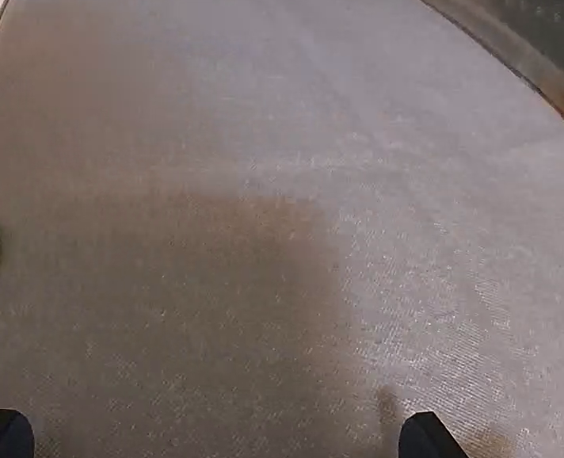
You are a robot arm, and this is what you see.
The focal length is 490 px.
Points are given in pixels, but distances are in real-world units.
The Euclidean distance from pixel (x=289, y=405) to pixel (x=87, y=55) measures 0.230 meters.
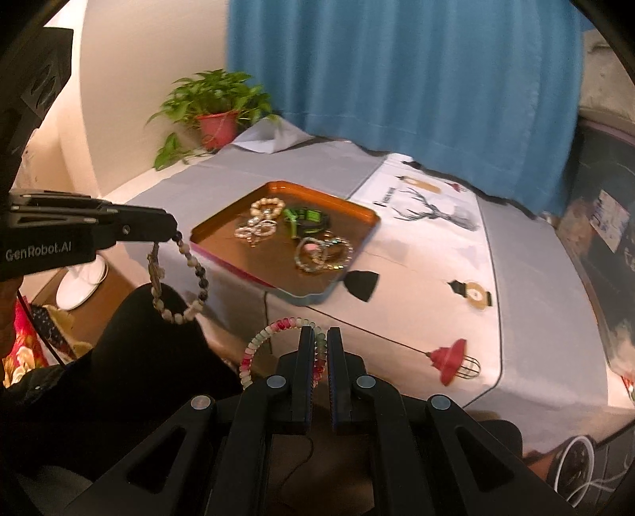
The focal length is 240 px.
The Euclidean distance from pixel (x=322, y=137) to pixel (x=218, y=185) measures 0.492 meters.
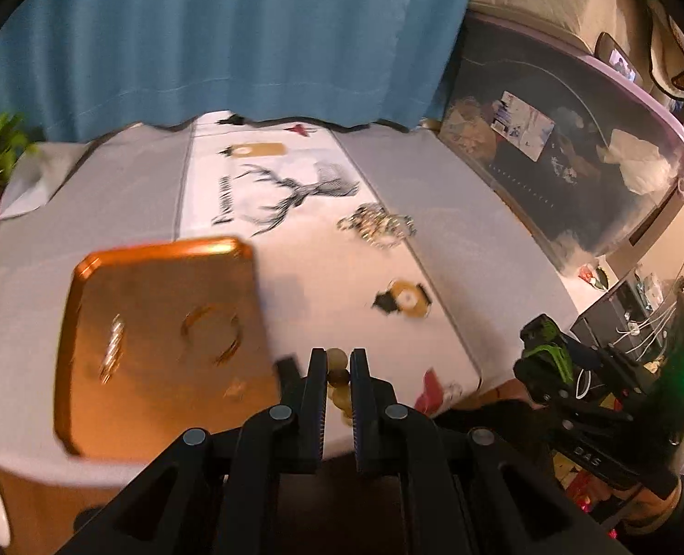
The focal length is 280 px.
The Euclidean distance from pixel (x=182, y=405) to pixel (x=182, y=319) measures 0.094 meters.
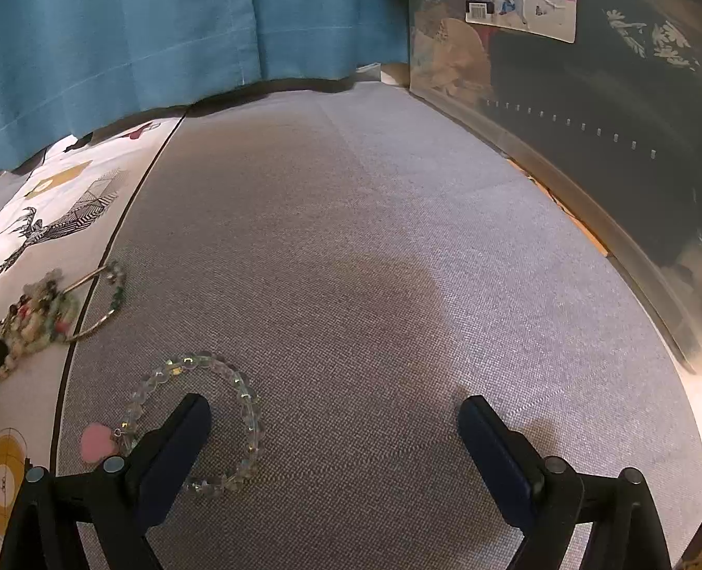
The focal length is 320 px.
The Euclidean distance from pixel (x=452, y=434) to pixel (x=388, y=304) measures 0.068 meters.
